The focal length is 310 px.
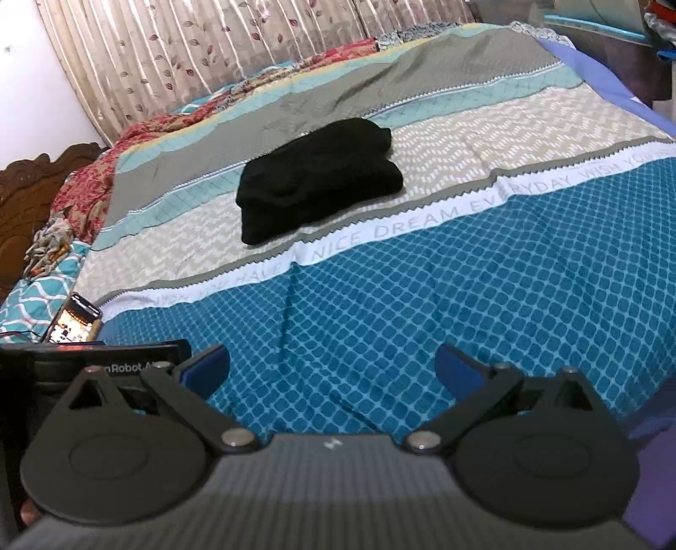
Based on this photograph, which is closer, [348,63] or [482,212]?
[482,212]

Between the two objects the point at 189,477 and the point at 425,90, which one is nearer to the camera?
the point at 189,477

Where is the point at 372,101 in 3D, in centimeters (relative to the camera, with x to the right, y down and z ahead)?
(6.0, -32.1, 49.8)

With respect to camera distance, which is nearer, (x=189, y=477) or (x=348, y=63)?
(x=189, y=477)

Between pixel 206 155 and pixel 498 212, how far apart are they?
597 millimetres

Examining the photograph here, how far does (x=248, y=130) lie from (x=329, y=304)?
514 millimetres

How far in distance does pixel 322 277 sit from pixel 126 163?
797 mm

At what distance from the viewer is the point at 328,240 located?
31.7cm

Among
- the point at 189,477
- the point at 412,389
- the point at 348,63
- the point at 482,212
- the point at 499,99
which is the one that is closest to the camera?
the point at 189,477

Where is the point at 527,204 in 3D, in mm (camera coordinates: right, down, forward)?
(169, -69, 241)

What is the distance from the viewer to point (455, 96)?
43.6cm

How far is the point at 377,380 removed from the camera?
19.8 cm

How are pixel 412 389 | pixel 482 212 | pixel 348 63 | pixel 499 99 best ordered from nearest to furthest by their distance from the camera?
1. pixel 412 389
2. pixel 482 212
3. pixel 499 99
4. pixel 348 63

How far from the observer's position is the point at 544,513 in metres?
0.032

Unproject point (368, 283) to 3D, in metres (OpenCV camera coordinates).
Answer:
(0.024, 0.002, 0.259)

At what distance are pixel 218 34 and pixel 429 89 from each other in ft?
2.687

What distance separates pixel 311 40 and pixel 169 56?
1.689ft

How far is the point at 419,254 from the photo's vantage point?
258mm

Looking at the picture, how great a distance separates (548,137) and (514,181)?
4.52 inches

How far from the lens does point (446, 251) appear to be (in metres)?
0.248

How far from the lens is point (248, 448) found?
0.055 meters

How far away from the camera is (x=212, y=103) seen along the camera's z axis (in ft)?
2.812

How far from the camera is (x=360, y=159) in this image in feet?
1.092
